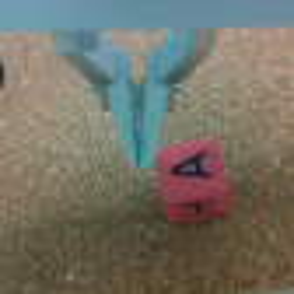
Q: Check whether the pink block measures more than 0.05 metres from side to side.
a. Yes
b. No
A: b.
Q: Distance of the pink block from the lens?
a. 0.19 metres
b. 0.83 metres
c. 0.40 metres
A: a.
